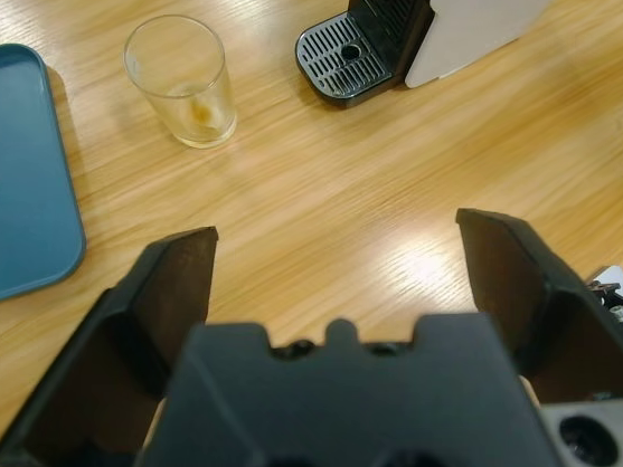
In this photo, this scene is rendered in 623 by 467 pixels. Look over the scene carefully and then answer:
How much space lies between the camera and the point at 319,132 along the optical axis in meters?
0.34

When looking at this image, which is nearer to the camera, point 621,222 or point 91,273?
point 91,273

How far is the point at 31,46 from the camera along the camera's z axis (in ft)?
1.12

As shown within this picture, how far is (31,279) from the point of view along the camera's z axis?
0.958ft

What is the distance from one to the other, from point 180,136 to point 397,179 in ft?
0.69

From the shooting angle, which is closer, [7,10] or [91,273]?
[91,273]

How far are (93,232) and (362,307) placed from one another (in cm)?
25.1

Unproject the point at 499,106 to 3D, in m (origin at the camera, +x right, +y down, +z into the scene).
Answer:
(0.208, -0.140, 0.363)

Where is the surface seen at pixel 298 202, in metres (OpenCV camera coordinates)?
(-0.013, -0.030, 0.324)

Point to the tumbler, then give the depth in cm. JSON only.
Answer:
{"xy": [181, 78], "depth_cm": 34.1}

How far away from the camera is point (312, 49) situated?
33.7cm

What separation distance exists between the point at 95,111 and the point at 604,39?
585 millimetres

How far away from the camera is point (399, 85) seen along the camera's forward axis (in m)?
0.36

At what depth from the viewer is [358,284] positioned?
0.31 m

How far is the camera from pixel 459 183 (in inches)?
13.36

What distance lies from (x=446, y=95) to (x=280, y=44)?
0.19 m

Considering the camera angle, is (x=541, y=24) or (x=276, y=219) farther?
(x=541, y=24)

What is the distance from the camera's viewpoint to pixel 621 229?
0.34 m
